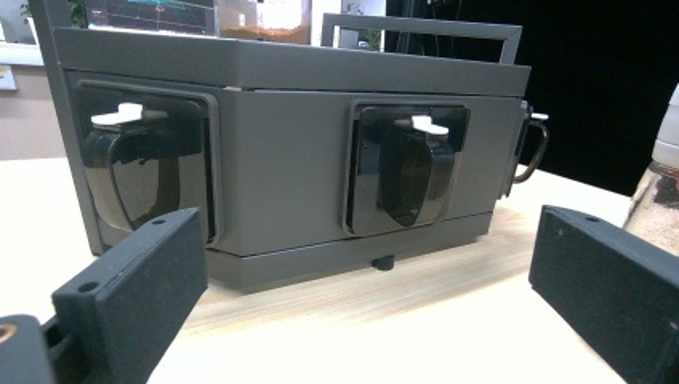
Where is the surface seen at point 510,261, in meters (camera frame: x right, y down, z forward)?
(0.141, 0.057, 0.287)

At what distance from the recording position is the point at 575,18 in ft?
3.393

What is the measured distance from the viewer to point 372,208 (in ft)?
0.738

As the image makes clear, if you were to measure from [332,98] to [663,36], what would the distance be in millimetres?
1122

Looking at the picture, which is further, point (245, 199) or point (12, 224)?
point (12, 224)

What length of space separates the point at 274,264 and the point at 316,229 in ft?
0.110

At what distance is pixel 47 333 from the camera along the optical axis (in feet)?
0.187

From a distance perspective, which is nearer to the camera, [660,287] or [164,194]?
[660,287]

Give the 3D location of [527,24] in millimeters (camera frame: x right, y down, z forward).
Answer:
(633, -565, 1160)

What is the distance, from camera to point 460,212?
281 millimetres

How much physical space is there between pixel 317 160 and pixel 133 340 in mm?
146

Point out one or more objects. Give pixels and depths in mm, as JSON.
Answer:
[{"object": "white-lidded jar", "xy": [660, 192], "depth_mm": 191}, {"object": "grey angular box", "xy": [289, 160], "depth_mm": 193}]

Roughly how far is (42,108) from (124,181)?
1667 mm

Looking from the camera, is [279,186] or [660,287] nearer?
[660,287]

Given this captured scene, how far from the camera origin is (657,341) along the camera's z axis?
66mm

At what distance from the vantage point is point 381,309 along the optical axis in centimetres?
21.6

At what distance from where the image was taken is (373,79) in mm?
198

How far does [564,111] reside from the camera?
107.6 centimetres
